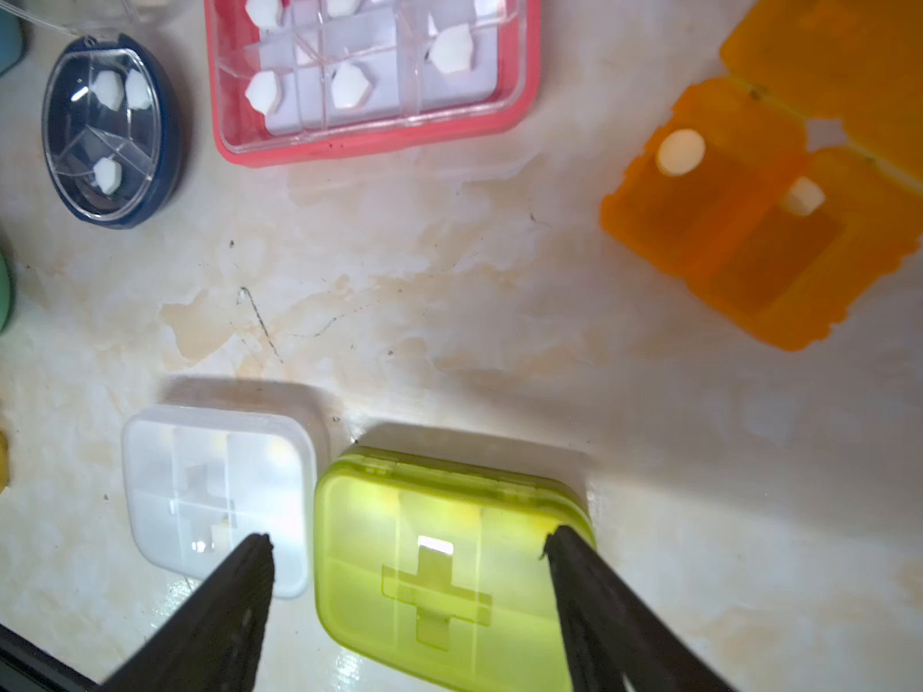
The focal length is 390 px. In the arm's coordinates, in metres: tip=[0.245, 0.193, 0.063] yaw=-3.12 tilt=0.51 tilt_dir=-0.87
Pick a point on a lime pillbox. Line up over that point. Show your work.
Lime pillbox: at (446, 557)
Where the gripper would land: (452, 487)
Error right in the image ≈ 0.000 m
Error up in the image ≈ -0.022 m
Image right, in the arm's axes = (cos(yaw), sin(yaw)) = (cos(-3.12), sin(-3.12)) = (-1.000, -0.022)
Image up, in the arm's axes = (-sin(yaw), cos(yaw)) = (0.022, -1.000)
Move = error right × image right + error up × image up = 0.000 × (-1.000, -0.022) + (-0.022) × (0.022, -1.000) = (0.000, 0.022) m
Target = tip + move = (0.245, 0.193) + (0.000, 0.022) = (0.245, 0.215) m
Distance to move = √(0.000² + 0.022²) = 0.022 m
Lined up before the move (within 0.02 m)? 0.022 ≥ 0.02, so no
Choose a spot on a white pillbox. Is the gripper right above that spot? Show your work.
White pillbox: at (217, 486)
Where the gripper would land: (452, 487)
Error right in the image ≈ -0.098 m
Error up in the image ≈ -0.013 m
Image right, in the arm's axes = (cos(yaw), sin(yaw)) = (cos(-3.12), sin(-3.12)) = (-1.000, -0.022)
Image up, in the arm's axes = (-sin(yaw), cos(yaw)) = (0.022, -1.000)
Move = error right × image right + error up × image up = -0.098 × (-1.000, -0.022) + (-0.013) × (0.022, -1.000) = (0.098, 0.015) m
Target = tip + move = (0.245, 0.193) + (0.098, 0.015) = (0.343, 0.208) m
Distance to move = √(0.098² + 0.015²) = 0.099 m
Lined up (within 0.02 m)? 0.099 ≥ 0.02, so no
